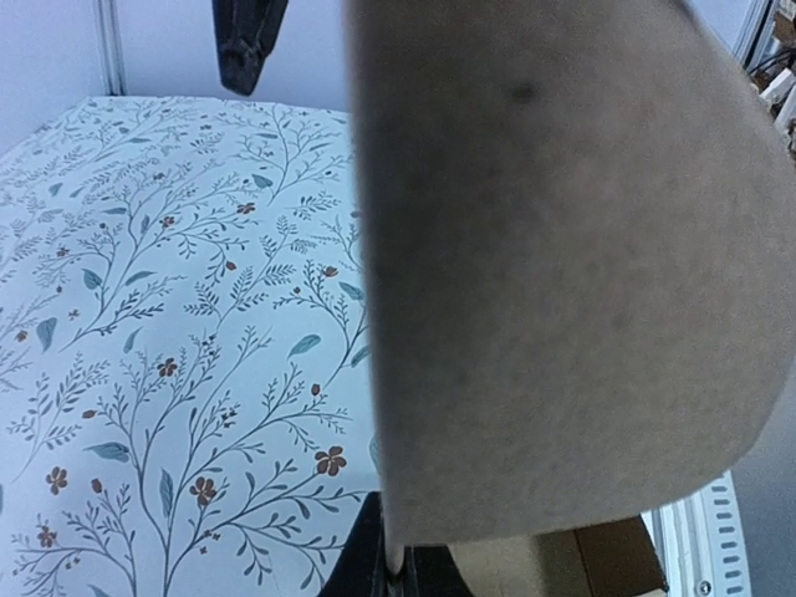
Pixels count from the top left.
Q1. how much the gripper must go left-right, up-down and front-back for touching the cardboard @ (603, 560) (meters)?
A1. 0.097 metres to the right, then 0.092 metres down, then 0.026 metres forward.

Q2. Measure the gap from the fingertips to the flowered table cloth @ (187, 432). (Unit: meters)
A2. 0.178 metres.

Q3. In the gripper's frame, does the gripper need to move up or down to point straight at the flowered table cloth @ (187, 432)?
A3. Down.

